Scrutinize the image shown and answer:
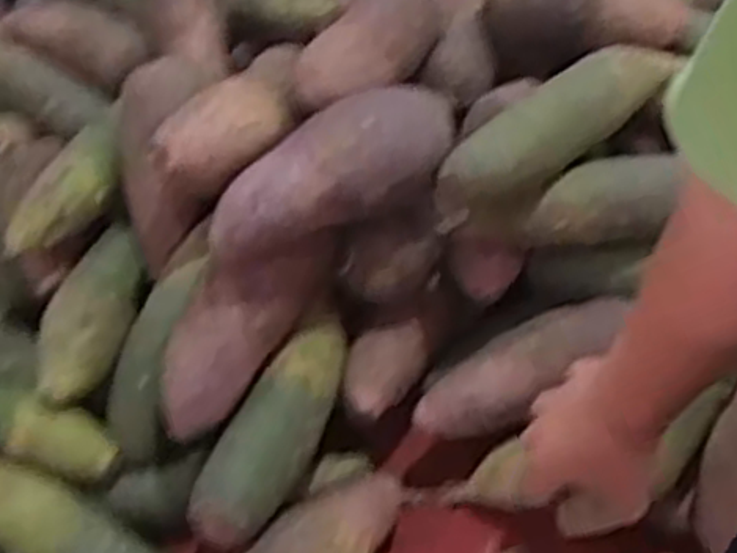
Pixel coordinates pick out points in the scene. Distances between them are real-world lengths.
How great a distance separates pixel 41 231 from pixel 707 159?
0.57 meters

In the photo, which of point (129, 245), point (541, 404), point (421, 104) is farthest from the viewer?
point (129, 245)

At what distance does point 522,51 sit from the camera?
791 mm

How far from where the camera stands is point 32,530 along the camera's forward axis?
66.5 cm

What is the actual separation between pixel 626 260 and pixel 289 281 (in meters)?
0.24

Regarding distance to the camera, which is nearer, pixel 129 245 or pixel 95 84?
pixel 129 245

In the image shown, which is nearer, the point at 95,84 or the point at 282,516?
the point at 282,516

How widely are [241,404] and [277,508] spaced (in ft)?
0.23

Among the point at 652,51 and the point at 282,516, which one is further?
the point at 652,51

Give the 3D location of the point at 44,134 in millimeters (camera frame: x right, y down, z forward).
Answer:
(-281, -124, 913)

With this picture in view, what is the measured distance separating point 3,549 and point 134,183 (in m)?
0.27

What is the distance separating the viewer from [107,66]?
909 mm

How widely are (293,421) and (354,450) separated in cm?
8.2

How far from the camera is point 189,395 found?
68.0cm

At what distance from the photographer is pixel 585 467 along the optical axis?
584 mm

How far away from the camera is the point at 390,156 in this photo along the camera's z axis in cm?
67.1

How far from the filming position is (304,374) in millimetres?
695

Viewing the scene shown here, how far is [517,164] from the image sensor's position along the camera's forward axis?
27.27 inches

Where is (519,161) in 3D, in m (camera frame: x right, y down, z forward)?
(0.102, -0.078, 0.694)

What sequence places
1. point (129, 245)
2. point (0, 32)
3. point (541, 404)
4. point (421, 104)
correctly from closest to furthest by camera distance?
point (541, 404)
point (421, 104)
point (129, 245)
point (0, 32)

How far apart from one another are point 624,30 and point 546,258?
0.18 metres

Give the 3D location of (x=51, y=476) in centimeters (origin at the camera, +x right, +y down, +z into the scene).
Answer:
(-20.8, 13.1, 69.1)

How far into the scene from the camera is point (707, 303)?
17.23 inches
